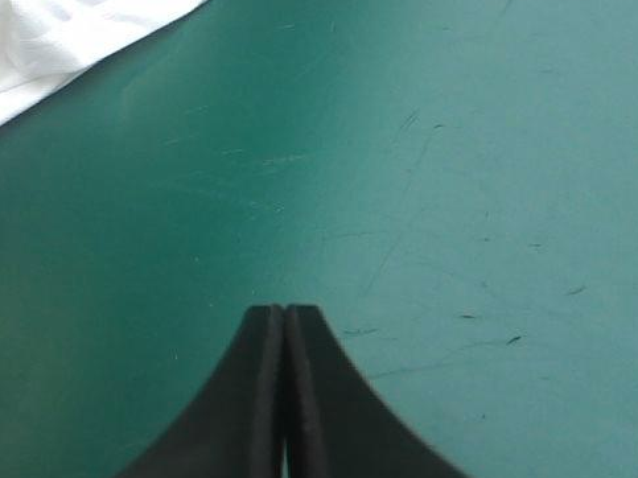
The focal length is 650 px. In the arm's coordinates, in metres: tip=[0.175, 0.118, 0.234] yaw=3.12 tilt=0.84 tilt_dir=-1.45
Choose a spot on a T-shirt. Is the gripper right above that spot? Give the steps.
T-shirt: at (8, 28)
Spot straight below the gripper: (332, 434)
Offset right in the image ≈ -0.152 m
Offset up in the image ≈ 0.185 m
Image right, in the arm's axes = (cos(yaw), sin(yaw)) = (cos(3.12), sin(3.12)) = (-1.000, 0.022)
Image up, in the arm's axes = (-sin(yaw), cos(yaw)) = (-0.022, -1.000)
Move = offset right * image right + offset up * image up = -0.152 * (-1.000, 0.022) + 0.185 * (-0.022, -1.000) = (0.148, -0.188) m
New position = tip + move = (0.175, 0.118) + (0.148, -0.188) = (0.323, -0.070) m
Distance to move = sqrt(0.148^2 + (-0.188)^2) = 0.239 m
Lined up (within 0.02 m)? 0.239 >= 0.02, so no
